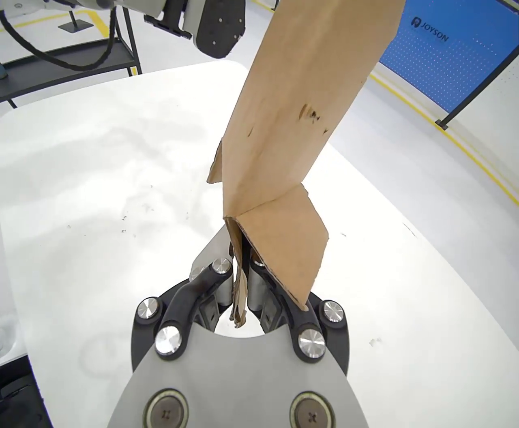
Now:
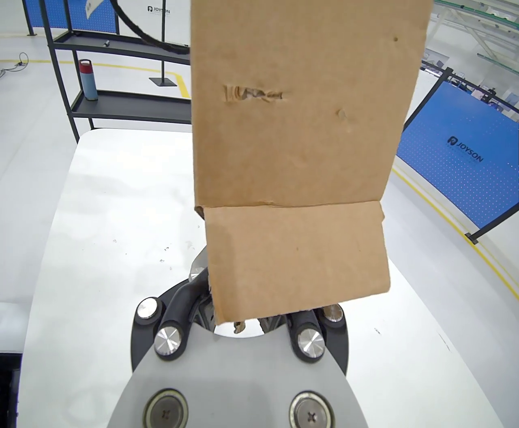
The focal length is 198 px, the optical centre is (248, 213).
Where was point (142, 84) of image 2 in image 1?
[53, 36]
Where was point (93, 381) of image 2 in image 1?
[96, 347]
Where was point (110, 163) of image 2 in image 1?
[34, 147]
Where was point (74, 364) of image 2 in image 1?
[74, 340]
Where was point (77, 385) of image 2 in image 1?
[83, 355]
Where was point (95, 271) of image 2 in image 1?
[61, 260]
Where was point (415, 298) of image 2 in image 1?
[379, 198]
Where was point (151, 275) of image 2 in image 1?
[117, 247]
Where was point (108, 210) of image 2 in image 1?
[50, 198]
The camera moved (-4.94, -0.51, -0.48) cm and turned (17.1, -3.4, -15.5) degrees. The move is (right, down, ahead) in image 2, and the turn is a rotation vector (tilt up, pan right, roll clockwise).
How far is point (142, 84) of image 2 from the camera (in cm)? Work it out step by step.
Same point in image 1: (53, 36)
Lens distortion: too large to triangulate
Depth: about 224.7 cm
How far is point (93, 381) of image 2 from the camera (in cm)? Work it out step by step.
Same point in image 1: (96, 347)
Lens distortion: too large to triangulate
Depth: about 19.2 cm
